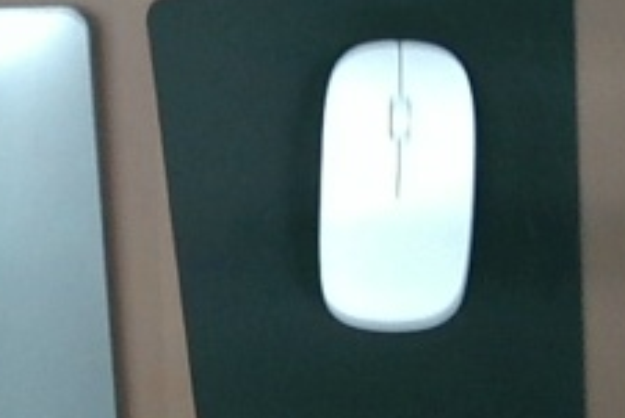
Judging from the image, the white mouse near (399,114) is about 4.4 inches long.
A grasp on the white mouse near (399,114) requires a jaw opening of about 2.3 inches.
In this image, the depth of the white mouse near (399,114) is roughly 15.7 inches.
